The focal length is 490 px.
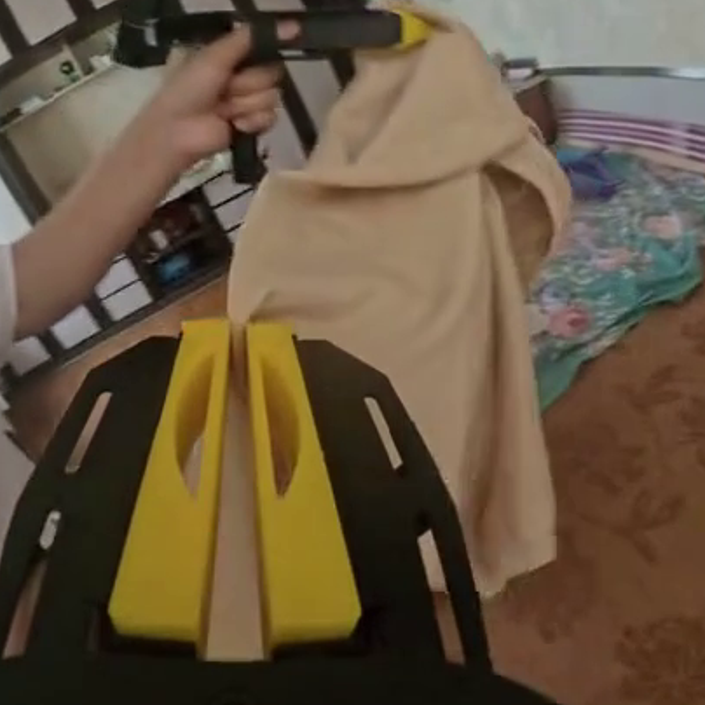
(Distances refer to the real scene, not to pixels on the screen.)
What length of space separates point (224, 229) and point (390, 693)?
4508mm

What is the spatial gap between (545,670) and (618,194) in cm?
178.6

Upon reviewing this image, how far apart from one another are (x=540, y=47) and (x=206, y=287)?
327.8 cm

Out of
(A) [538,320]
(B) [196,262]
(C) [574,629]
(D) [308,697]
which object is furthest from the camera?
(B) [196,262]

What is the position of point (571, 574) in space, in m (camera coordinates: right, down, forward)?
(0.424, 0.405, 0.841)

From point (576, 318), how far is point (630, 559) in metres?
0.74

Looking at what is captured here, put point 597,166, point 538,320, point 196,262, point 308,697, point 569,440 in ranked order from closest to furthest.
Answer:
point 308,697 < point 569,440 < point 538,320 < point 597,166 < point 196,262

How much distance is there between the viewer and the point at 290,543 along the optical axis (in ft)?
0.23

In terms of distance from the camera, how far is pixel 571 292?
1.49 m

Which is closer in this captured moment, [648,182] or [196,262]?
[648,182]

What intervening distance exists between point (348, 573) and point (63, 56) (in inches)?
189.07

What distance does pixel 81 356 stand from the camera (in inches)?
164.91

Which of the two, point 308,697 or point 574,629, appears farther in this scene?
point 574,629

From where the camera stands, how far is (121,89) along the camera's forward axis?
3.68 meters

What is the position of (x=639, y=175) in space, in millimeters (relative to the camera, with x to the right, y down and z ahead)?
(1274, -720, 1898)

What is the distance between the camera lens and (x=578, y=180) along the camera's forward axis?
2006mm

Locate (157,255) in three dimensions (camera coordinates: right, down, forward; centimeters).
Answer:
(-178.1, -90.3, 422.6)

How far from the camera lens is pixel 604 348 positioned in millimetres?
1254

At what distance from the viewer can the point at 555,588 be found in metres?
0.83

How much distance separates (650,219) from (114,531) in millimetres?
2012

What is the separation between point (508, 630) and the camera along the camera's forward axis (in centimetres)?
79.8

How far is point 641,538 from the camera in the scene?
2.763 feet

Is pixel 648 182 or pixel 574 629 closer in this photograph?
pixel 574 629
